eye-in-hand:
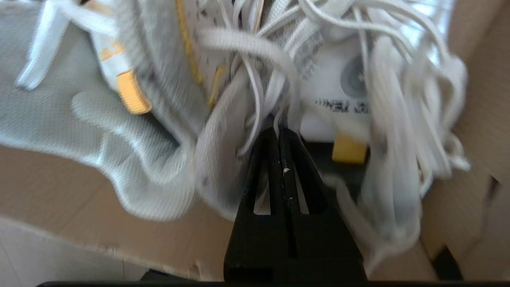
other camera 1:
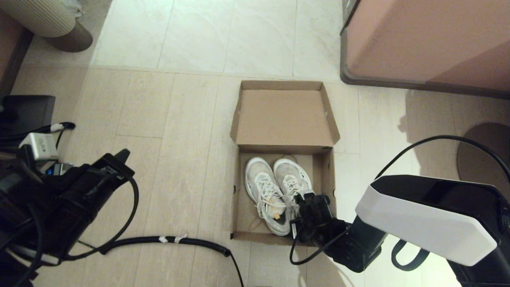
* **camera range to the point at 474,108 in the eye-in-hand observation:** 0.140m
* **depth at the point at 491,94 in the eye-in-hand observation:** 0.132m
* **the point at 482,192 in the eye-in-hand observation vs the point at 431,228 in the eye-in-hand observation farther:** the point at 431,228 in the eye-in-hand observation
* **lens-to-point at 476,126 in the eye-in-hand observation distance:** 0.138m
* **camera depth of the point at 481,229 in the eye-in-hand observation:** 0.127m
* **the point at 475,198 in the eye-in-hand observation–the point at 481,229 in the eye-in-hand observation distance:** 0.016m
